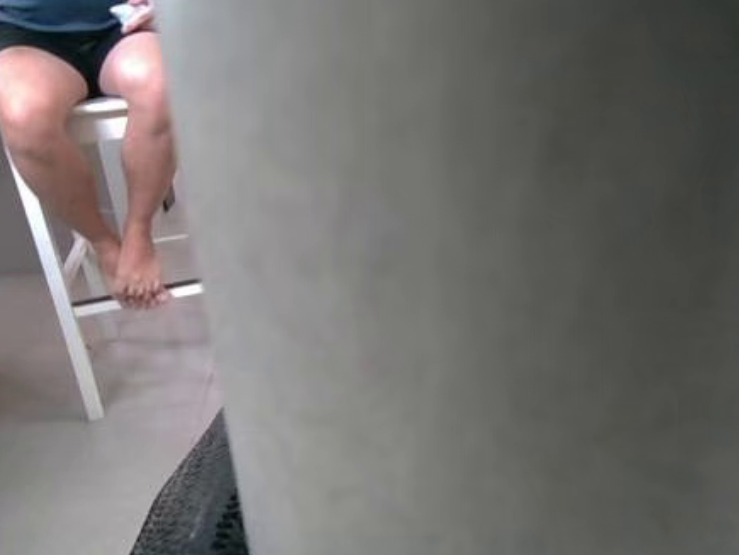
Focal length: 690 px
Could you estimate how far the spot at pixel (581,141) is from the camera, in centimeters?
4.1 cm or so.

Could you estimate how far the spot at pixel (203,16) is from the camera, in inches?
I'd say 1.9 in.

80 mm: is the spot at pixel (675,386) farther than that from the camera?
no

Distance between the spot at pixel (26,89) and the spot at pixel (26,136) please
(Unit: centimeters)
About 7.7 cm apart.

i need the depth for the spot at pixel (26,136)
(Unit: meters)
1.165 m or so.

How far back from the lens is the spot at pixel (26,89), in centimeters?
Around 114.7 cm.

